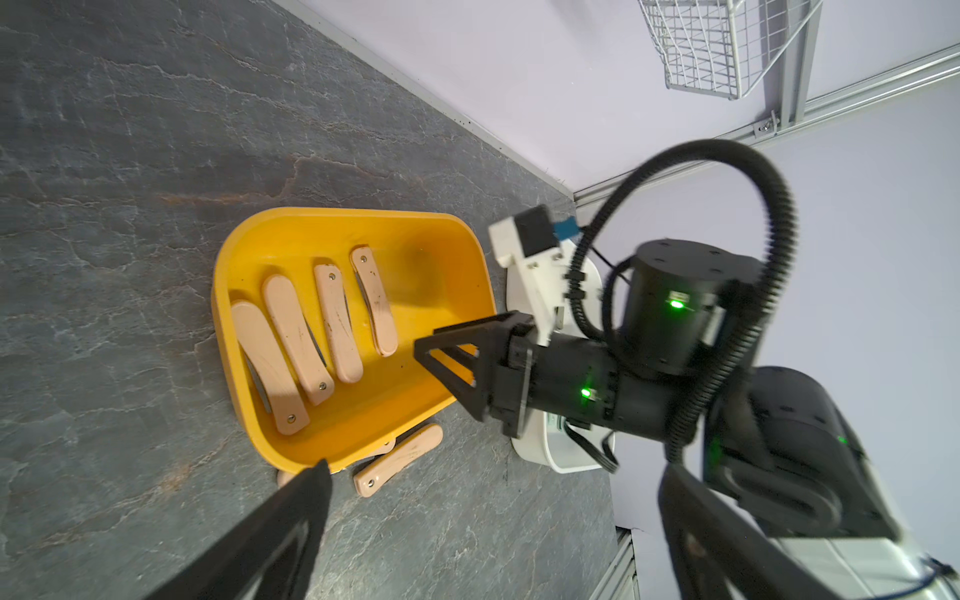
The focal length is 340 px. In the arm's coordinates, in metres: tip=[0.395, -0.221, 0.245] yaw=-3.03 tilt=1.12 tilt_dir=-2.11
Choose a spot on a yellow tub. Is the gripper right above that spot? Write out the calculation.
Yellow tub: at (428, 253)
Spot straight below the gripper: (263, 454)
Gap right in the image ≈ 0.156 m
Gap up in the image ≈ 0.191 m
Image right, in the arm's axes = (cos(yaw), sin(yaw)) = (cos(-3.03), sin(-3.03)) = (-0.994, -0.111)
Image up, in the arm's axes = (-sin(yaw), cos(yaw)) = (0.111, -0.994)
Move = gap right × image right + gap up × image up = 0.156 × (-0.994, -0.111) + 0.191 × (0.111, -0.994) = (-0.134, -0.207) m
Target = tip + move = (0.395, -0.221) + (-0.134, -0.207) = (0.261, -0.428) m
Length of the move = √((-0.134)² + (-0.207)²) = 0.247 m
Lined up (within 0.02 m)? 0.247 ≥ 0.02, so no
